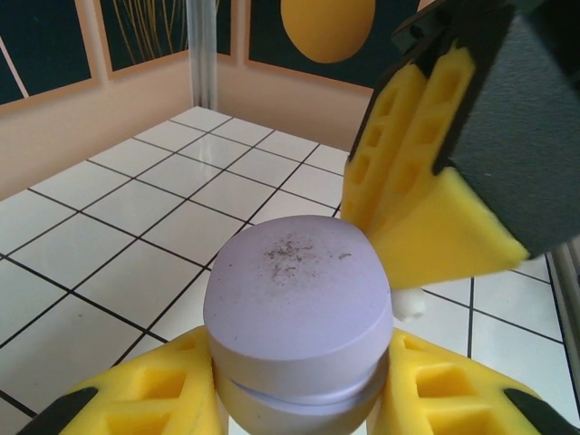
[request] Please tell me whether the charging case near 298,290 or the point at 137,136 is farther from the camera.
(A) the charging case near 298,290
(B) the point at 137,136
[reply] B
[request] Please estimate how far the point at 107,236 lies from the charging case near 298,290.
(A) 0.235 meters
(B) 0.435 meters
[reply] B
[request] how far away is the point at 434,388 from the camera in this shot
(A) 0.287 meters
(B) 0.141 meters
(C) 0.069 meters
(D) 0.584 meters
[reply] C
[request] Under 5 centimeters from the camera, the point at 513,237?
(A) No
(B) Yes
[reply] A
